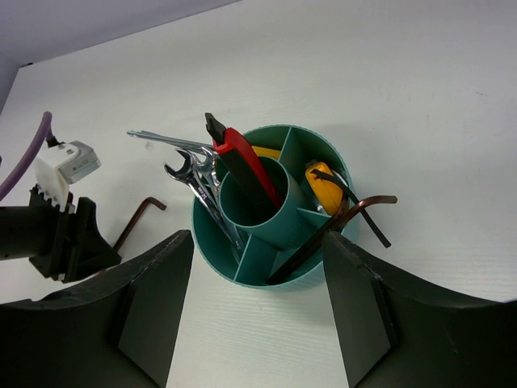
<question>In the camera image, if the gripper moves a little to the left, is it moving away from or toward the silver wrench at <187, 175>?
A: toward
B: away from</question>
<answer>A</answer>
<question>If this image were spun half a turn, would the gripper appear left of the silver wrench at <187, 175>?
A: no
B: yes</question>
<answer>B</answer>
